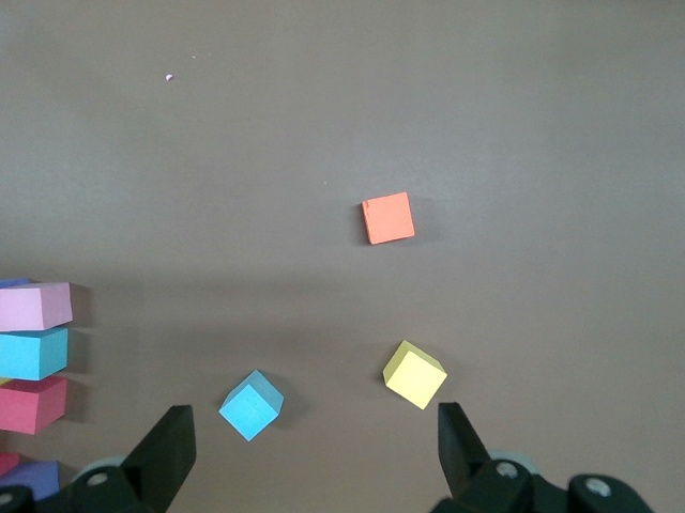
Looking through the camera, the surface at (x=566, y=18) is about 23.2 inches away.
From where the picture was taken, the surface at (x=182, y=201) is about 24.0 inches away.
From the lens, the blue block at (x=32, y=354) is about 22.3 inches away.
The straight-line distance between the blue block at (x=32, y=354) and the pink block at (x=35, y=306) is 2.7 inches.
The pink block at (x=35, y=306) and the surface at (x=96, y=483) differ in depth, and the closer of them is the surface at (x=96, y=483).
